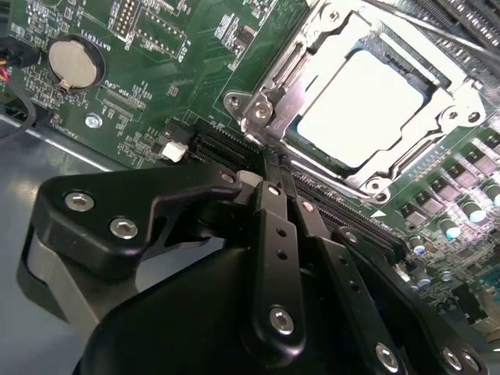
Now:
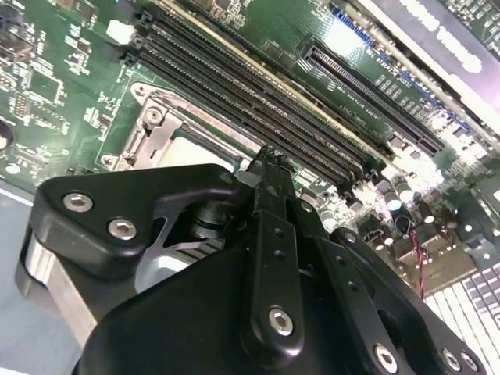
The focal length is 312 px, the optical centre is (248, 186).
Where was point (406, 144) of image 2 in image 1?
out of view
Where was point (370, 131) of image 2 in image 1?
out of view
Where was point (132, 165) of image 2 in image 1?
[274, 103]
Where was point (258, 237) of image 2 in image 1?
on the gripper
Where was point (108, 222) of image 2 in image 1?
on the gripper
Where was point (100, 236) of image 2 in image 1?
on the gripper
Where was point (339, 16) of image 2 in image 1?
out of view
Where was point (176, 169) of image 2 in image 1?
on the gripper
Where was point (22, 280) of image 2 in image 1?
on the gripper
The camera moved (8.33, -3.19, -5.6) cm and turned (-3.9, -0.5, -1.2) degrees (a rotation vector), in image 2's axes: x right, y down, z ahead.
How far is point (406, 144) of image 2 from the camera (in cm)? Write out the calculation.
In image 1: out of view, so can't triangulate
Estimated depth ≈ 17.0 cm
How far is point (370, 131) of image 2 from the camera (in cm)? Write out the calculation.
In image 1: out of view, so can't triangulate
Estimated depth ≈ 16.9 cm
